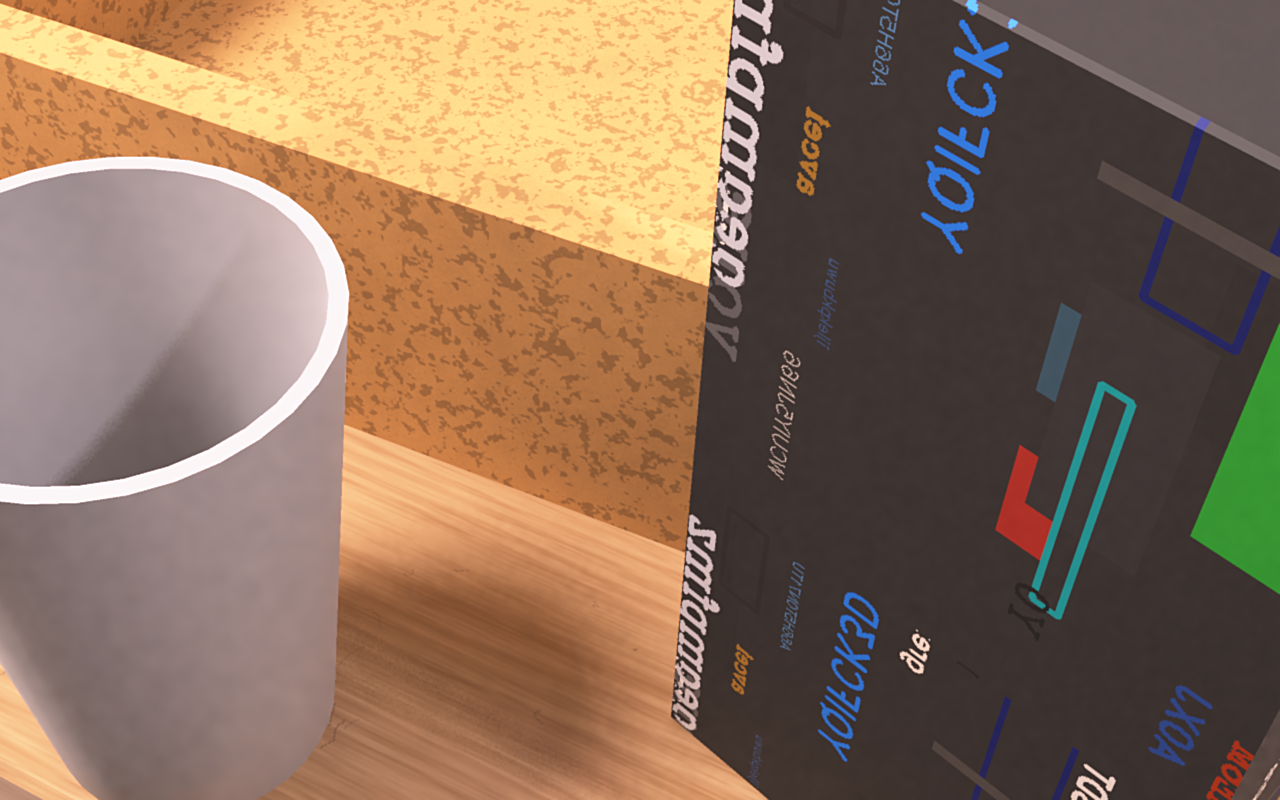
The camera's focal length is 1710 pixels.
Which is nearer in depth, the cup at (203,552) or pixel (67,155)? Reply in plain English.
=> The nearer to the camera, of the cup at (203,552) and pixel (67,155), is the cup at (203,552).
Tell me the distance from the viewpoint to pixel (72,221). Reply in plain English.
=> The camera is separated from pixel (72,221) by 28.3 cm.
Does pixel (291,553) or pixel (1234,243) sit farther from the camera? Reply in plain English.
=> In terms of distance to the camera, between pixel (291,553) and pixel (1234,243) the larger belongs to pixel (291,553).
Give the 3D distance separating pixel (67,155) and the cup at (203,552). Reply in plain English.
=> In the real scene, pixel (67,155) and the cup at (203,552) are separated by 14.3 cm, point to point.
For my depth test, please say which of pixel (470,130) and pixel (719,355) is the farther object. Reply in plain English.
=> When pixel (470,130) and pixel (719,355) are compared by camera distance, the farther is pixel (470,130).
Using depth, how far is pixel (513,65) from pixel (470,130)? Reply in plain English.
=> The Euclidean distance from pixel (513,65) to pixel (470,130) measures 3.1 cm.
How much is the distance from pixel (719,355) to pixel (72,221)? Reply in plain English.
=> As the crow flies, pixel (719,355) to pixel (72,221) is 11.2 cm.
